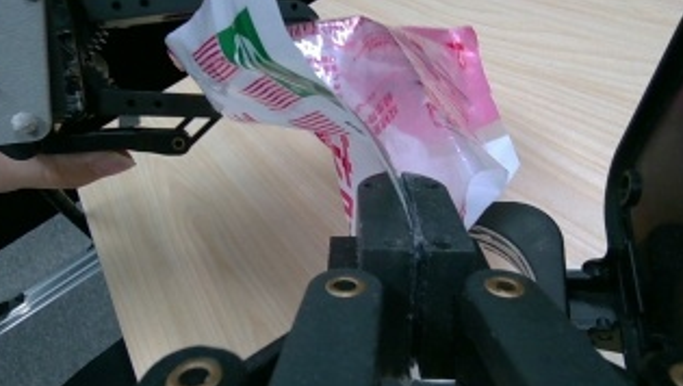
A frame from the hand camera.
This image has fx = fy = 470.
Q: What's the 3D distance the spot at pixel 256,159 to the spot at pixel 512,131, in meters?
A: 0.186
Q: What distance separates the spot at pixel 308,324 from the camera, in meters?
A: 0.064
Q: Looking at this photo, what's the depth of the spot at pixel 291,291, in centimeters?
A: 27.0
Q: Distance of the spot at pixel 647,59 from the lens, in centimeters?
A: 30.5
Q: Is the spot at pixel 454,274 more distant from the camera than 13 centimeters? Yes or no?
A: no
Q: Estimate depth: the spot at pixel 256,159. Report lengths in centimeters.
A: 36.2
